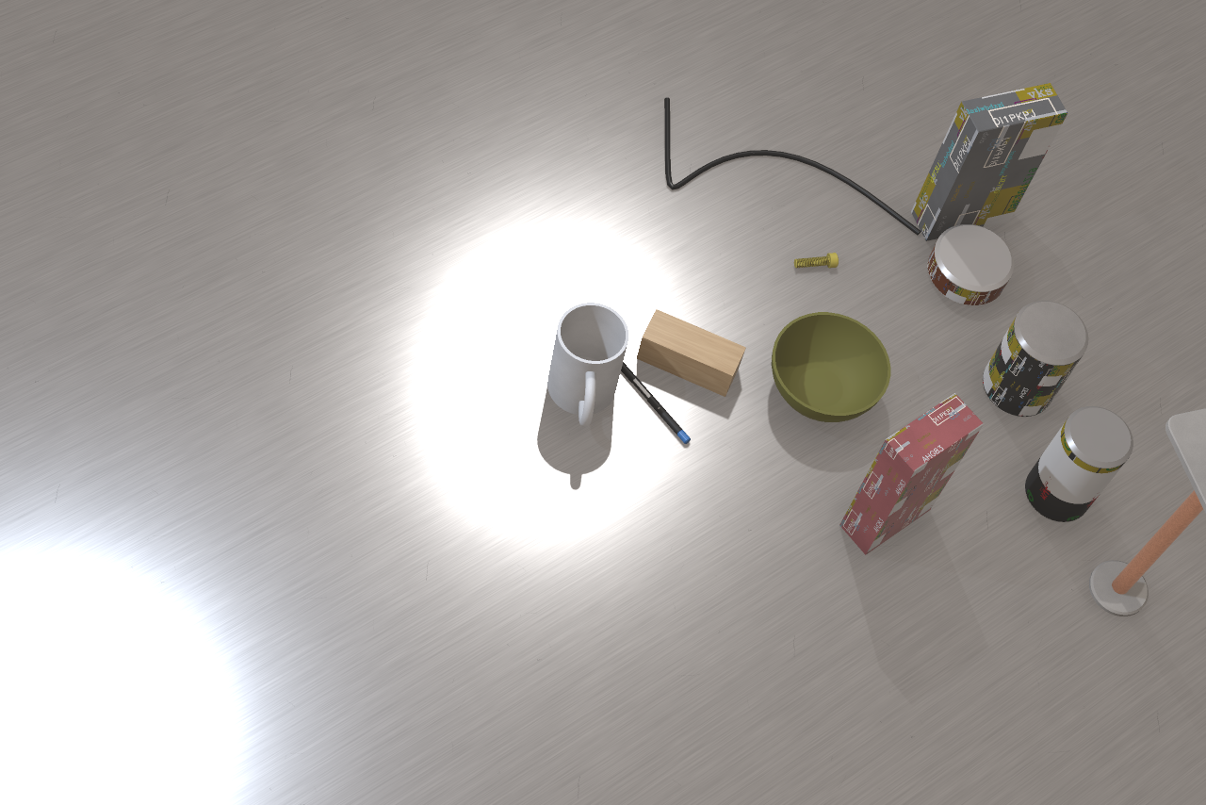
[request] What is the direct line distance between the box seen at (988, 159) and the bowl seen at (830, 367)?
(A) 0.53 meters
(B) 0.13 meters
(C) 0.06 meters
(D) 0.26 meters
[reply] (D) 0.26 meters
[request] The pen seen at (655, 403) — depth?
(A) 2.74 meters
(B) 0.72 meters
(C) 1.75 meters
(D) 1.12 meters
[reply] (C) 1.75 meters
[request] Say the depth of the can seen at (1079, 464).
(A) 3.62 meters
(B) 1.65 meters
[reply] (B) 1.65 meters
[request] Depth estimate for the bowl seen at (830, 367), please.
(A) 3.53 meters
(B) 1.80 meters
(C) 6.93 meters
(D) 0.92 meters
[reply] (B) 1.80 meters
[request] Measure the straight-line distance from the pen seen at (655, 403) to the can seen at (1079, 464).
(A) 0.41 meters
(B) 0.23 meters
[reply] (A) 0.41 meters
